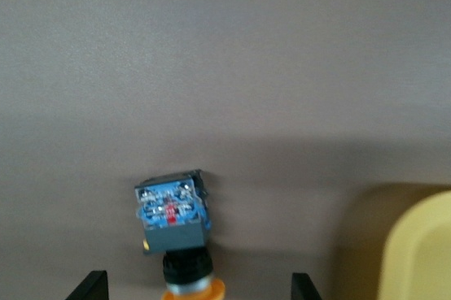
Q: By how much, and which way, is the yellow-capped button at 175,235 off to the side of the gripper?
A: Should be 1.6 cm to the left.
Q: Which way in the onboard image, up or down, gets the tool pointing at the yellow-capped button at 175,235?
A: Camera frame says up.
Q: The yellow-capped button at 175,235: how far in front of the fingers, along the direction the hand points?
A: 1.0 cm more.
